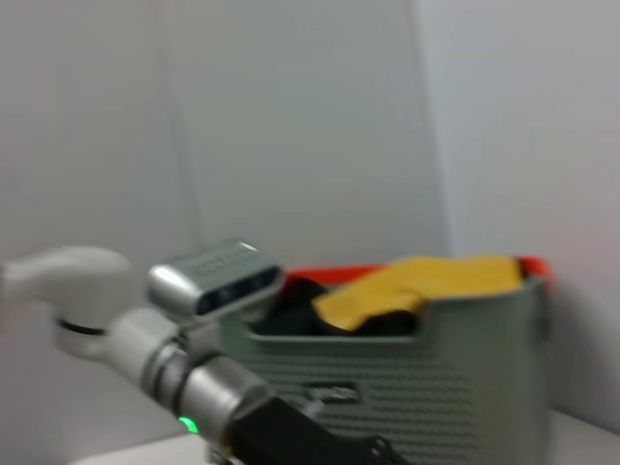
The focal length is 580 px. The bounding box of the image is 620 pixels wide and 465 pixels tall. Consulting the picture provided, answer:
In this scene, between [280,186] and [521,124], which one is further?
[280,186]

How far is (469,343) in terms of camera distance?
513 millimetres

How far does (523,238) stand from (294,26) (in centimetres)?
42.1

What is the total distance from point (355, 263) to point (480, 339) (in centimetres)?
38.0

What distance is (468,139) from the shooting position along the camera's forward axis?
0.795 m

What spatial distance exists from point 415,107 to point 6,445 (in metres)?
0.715

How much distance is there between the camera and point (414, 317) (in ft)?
1.710

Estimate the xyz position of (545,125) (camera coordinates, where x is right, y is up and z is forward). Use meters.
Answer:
(0.256, 0.121, 0.660)

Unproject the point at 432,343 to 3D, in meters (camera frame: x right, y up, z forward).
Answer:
(0.102, -0.096, 0.517)

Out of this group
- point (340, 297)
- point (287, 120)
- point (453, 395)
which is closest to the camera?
point (453, 395)

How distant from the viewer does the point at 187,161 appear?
782 mm

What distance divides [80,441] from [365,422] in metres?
0.396

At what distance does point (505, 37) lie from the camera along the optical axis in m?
0.690

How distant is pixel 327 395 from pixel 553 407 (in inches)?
13.01

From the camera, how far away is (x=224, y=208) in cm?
80.5

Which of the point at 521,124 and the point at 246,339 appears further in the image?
the point at 521,124

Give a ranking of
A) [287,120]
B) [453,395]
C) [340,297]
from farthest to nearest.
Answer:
[287,120]
[340,297]
[453,395]

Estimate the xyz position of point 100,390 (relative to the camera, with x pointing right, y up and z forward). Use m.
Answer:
(-0.275, -0.199, 0.752)

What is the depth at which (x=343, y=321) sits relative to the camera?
565mm

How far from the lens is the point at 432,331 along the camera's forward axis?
515mm

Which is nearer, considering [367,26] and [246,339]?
[246,339]

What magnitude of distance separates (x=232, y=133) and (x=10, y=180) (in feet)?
0.908

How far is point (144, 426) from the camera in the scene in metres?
0.771
